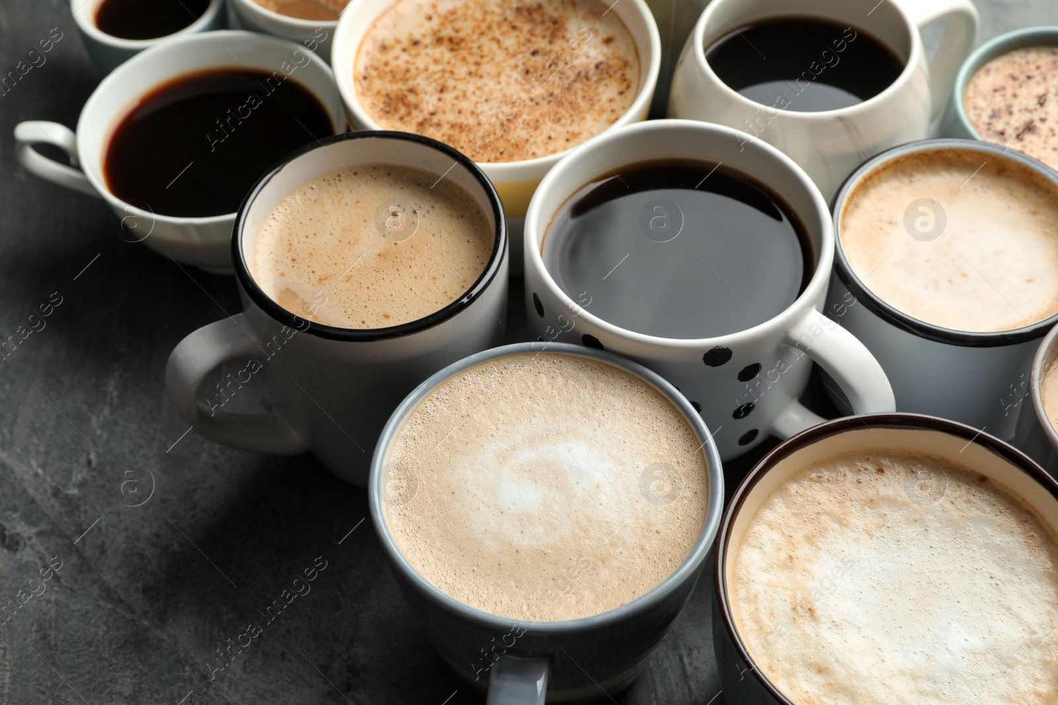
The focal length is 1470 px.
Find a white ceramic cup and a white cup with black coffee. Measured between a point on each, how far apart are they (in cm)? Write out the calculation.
White ceramic cup: at (731, 361), depth ~ 38.3 cm
White cup with black coffee: at (696, 273), depth ~ 40.9 cm
Offset in the image plane ~ 2.5 cm
Depth offset = 40.9 - 38.3 = 2.6 cm
Straight-line distance = sqrt(offset in the image plane**2 + depth offset**2) = sqrt(2.5**2 + 2.6**2) = 3.6 cm
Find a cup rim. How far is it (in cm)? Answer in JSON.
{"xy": [567, 624], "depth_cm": 34.3}
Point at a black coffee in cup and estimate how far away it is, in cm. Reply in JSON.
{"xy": [680, 250], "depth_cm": 41.4}
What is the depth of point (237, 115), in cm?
48.9
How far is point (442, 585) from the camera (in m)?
0.357
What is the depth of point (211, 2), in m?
0.511
